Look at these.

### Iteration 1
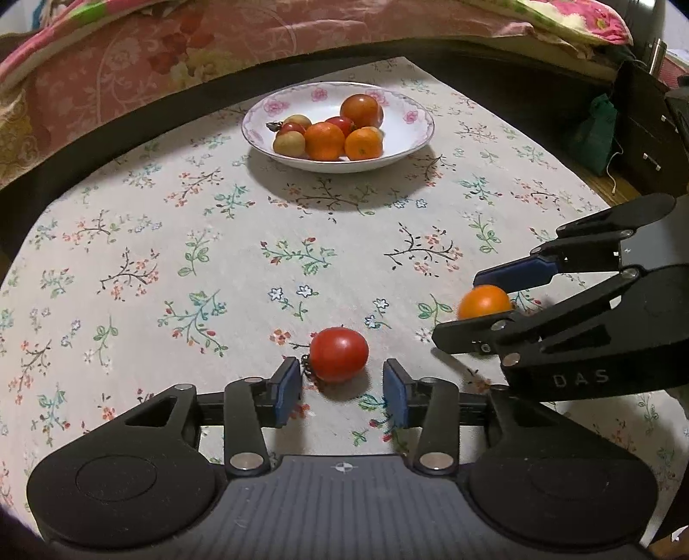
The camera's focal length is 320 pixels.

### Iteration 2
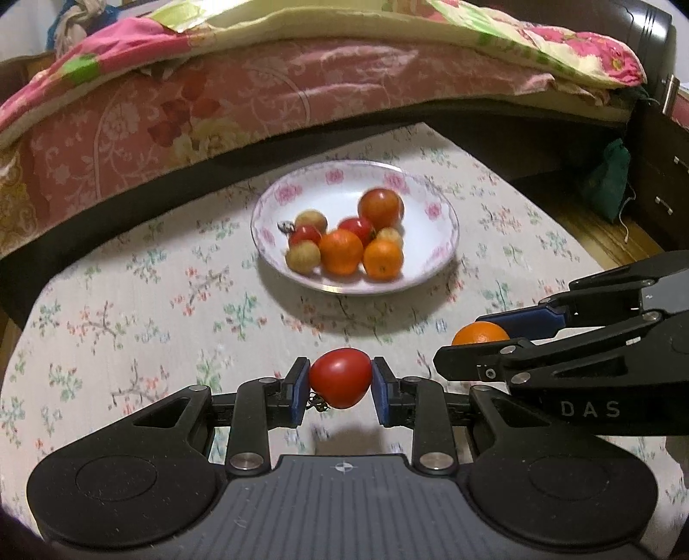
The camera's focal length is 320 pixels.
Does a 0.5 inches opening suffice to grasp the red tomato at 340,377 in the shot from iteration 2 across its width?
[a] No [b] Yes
a
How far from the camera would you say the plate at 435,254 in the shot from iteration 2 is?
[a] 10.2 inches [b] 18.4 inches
a
